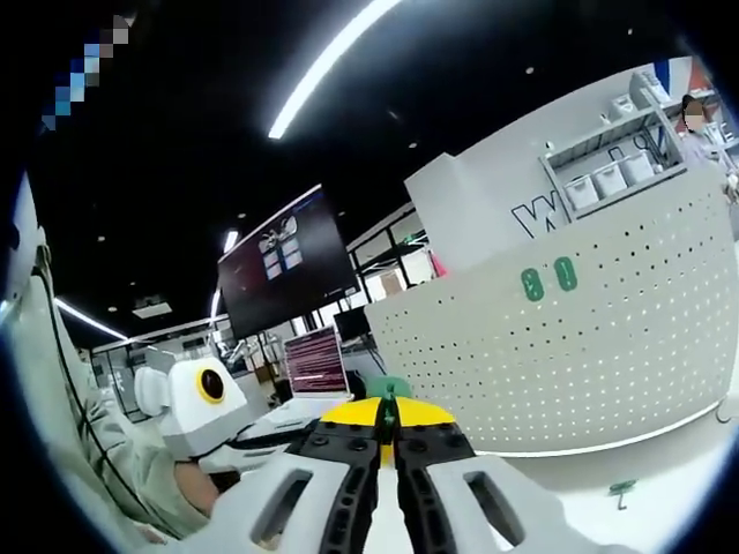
Operator: Depth estimate for pixel (x=432, y=166), please. (in feet)
Robot: 9 ft.
Operator: which one is more distant pixel (x=357, y=107) or pixel (x=244, y=218)
Robot: Pixel (x=244, y=218).
Operator: which one closer to camera, pixel (x=422, y=234) or pixel (x=450, y=247)?
Robot: Pixel (x=450, y=247).
Operator: please estimate depth for pixel (x=352, y=364)
(in feet)
Robot: 9 ft.
